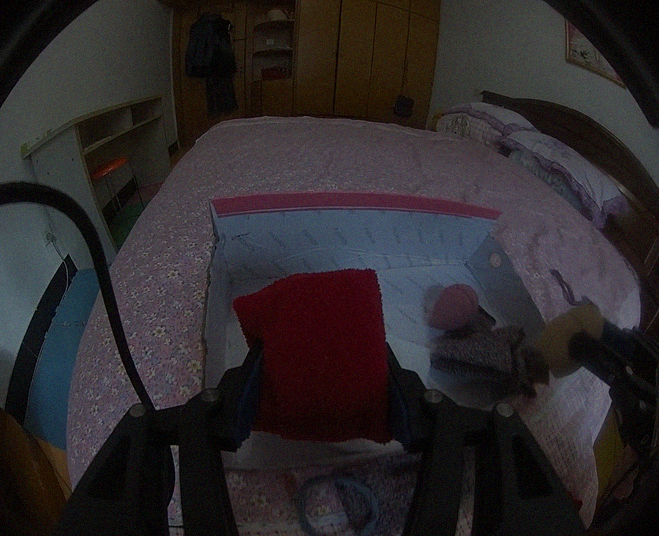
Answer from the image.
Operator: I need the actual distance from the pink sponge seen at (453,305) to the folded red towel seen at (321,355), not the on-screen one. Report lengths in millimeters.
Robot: 157 mm
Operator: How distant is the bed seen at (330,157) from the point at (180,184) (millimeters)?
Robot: 345 mm
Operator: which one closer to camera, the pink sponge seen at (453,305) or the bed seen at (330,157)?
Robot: The pink sponge
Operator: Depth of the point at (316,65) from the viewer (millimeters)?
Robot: 1884 mm
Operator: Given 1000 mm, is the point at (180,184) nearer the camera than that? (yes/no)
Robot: Yes
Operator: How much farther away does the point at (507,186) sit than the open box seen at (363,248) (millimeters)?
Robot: 367 mm
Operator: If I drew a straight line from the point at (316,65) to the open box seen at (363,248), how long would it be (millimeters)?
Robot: 2747 mm
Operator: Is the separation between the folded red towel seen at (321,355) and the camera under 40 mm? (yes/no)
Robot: No
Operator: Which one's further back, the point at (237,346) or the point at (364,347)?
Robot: The point at (237,346)
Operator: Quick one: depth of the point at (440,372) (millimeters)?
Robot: 182 mm
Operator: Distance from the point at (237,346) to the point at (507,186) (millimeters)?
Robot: 870 mm
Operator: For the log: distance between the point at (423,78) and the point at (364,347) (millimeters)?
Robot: 3443 mm
